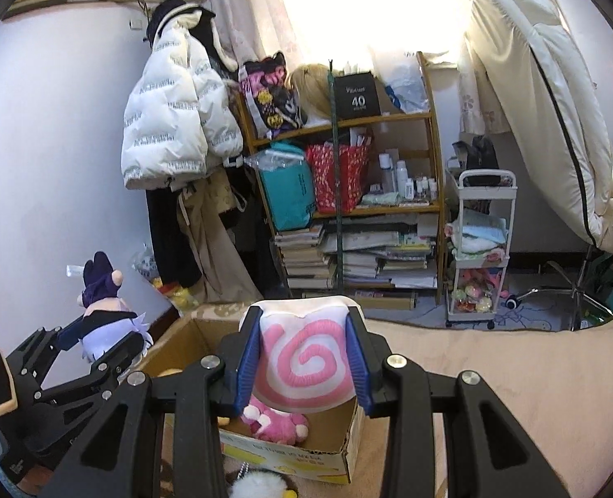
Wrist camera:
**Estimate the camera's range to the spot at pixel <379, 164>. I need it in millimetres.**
About 926mm.

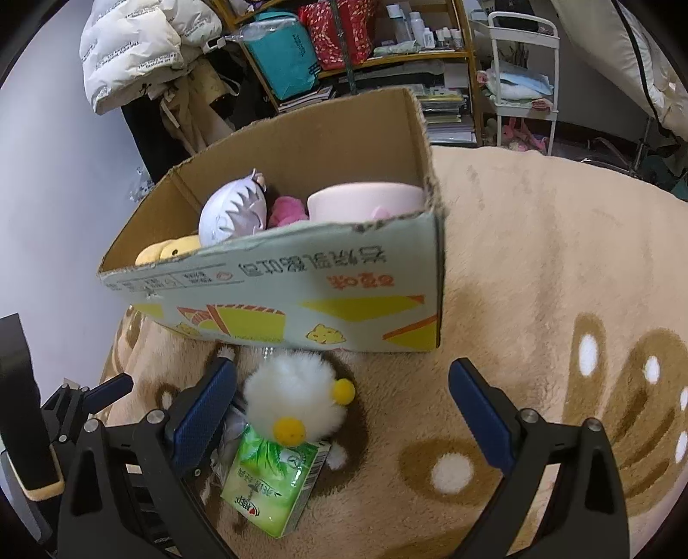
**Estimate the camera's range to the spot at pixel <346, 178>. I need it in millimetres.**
About 213mm.

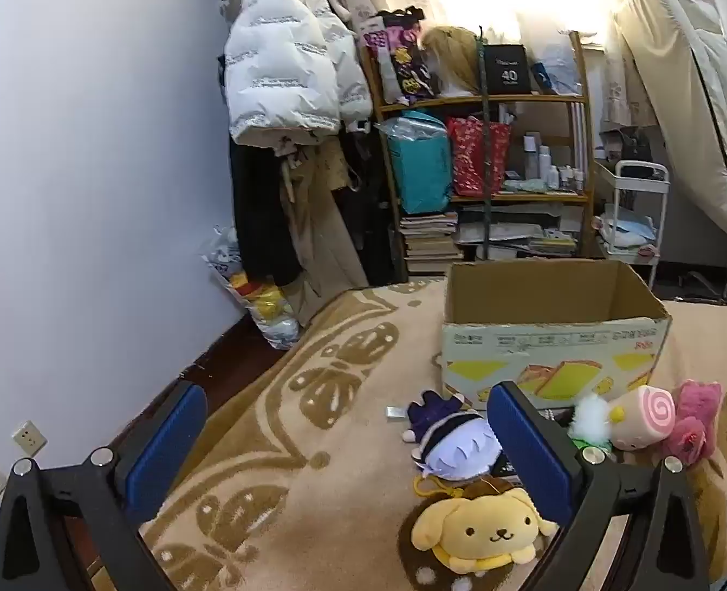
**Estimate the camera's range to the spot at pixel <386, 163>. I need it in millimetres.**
About 1028mm.

